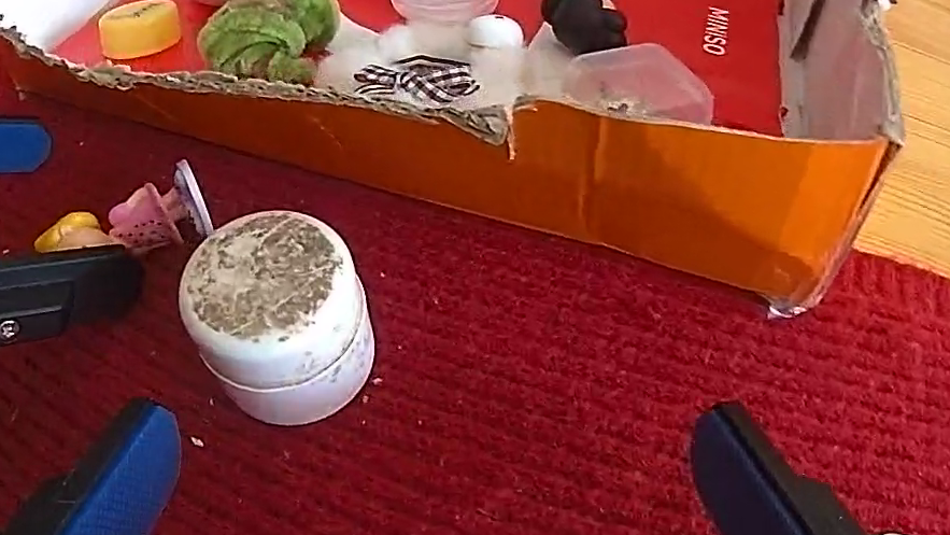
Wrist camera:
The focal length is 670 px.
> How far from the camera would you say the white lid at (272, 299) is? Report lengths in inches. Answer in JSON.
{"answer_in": 4.5}
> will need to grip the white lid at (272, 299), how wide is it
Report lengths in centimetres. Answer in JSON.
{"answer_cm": 3.3}
